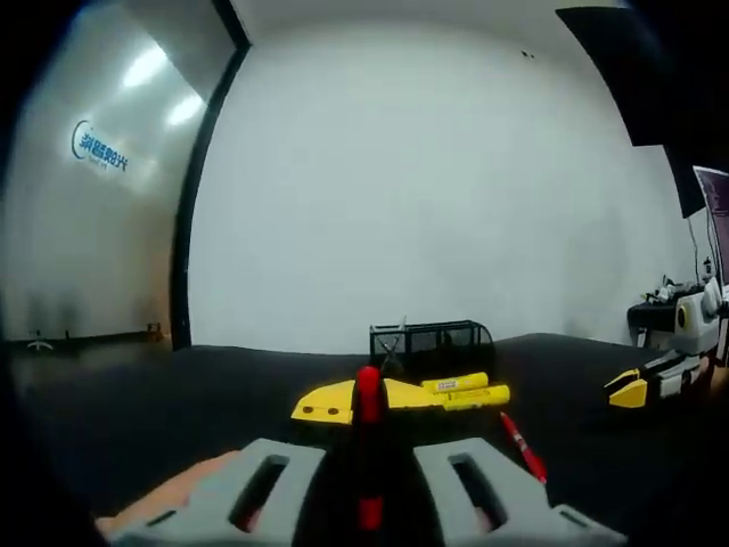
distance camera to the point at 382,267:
68.3 centimetres.
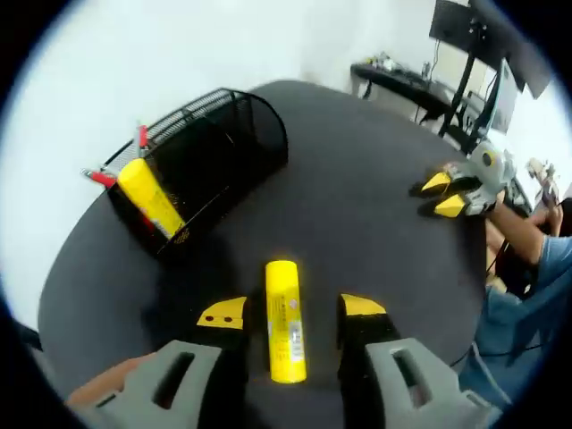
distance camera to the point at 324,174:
26.5 centimetres.
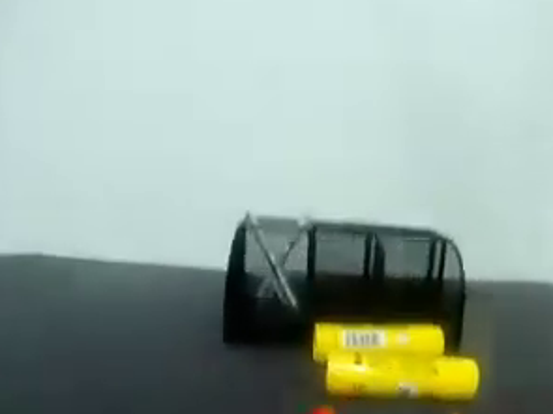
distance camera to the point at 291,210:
63.8 centimetres.
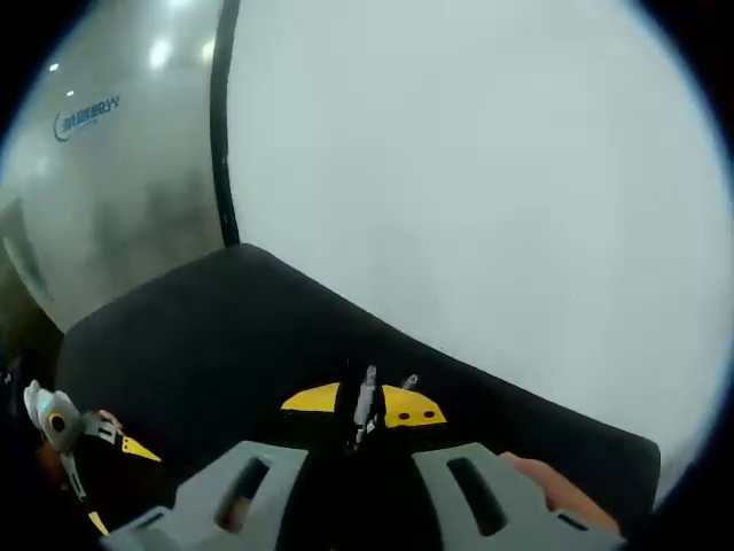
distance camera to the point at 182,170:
51.5 centimetres.
